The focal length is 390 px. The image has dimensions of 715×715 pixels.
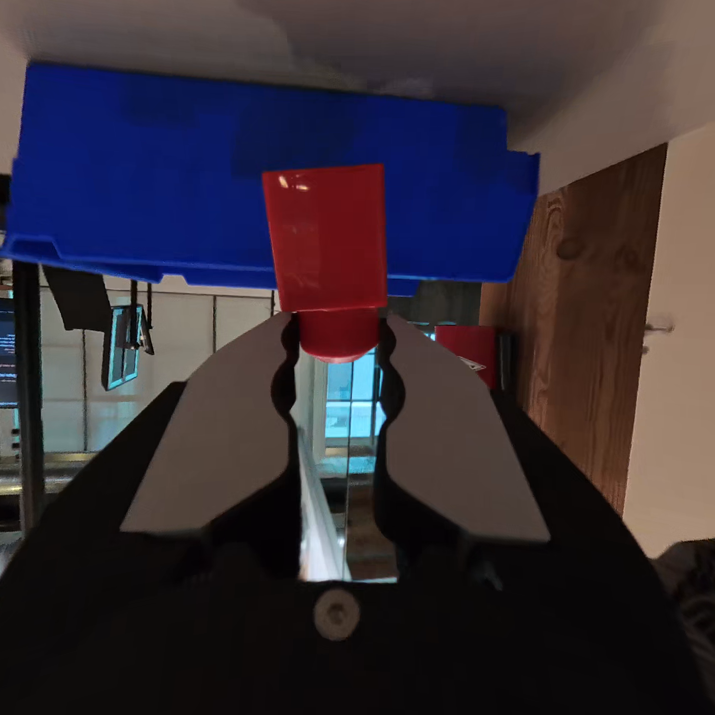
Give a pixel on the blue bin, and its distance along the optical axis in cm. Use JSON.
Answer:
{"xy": [159, 191], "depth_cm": 19.9}

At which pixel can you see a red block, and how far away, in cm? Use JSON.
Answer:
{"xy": [326, 235], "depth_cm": 10.5}

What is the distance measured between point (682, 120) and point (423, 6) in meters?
0.19

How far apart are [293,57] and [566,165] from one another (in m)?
0.23

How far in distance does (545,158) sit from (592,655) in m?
0.33

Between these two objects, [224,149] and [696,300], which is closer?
[224,149]

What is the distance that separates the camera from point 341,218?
0.342ft

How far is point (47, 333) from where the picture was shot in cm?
442.6

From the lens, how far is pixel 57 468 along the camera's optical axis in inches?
162.44

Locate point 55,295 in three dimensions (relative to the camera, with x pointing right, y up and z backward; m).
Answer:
(-1.637, 0.338, -2.004)

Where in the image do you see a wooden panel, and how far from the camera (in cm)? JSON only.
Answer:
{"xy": [579, 311], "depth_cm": 55.3}

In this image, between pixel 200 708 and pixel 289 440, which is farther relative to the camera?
pixel 289 440

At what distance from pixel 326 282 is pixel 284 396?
35 millimetres

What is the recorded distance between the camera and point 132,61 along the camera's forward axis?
19.2cm

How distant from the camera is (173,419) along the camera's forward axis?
8.1 centimetres

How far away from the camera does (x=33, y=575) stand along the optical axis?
55 millimetres

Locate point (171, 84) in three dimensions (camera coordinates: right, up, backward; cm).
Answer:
(-10.2, 14.8, -20.1)

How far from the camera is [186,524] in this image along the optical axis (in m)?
0.06

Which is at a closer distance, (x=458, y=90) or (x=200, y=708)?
(x=200, y=708)

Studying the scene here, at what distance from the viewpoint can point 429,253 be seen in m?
0.22
